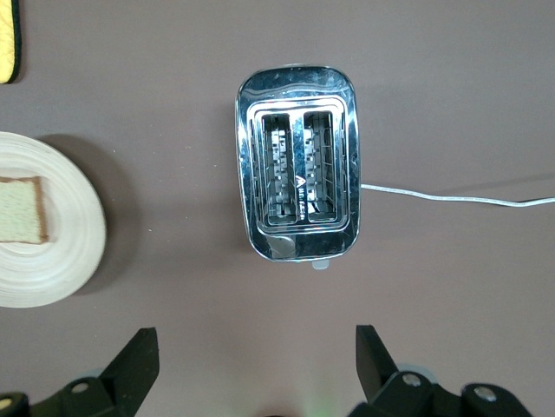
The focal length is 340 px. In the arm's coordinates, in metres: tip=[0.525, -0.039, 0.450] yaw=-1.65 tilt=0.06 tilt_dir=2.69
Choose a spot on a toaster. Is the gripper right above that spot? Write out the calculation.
Toaster: pixel (298, 188)
Going straight down, the gripper lands at: (274, 218)
Gap right in the picture ≈ 0.032 m
Gap up in the picture ≈ 0.040 m
Picture right, in the arm's axes = (cos(yaw), sin(yaw)) = (cos(-1.65), sin(-1.65)) = (-0.079, -0.997)
Picture up, in the arm's axes = (-sin(yaw), cos(yaw)) = (0.997, -0.079)
Move = gap right · picture right + gap up · picture up = 0.032 · (-0.079, -0.997) + 0.040 · (0.997, -0.079) = (0.037, -0.035) m
Goal = tip + move = (0.525, -0.039) + (0.037, -0.035) = (0.562, -0.074) m
Length of the move = √(0.037² + (-0.035)²) = 0.051 m
Lined up (within 0.02 m)? 0.051 ≥ 0.02, so no
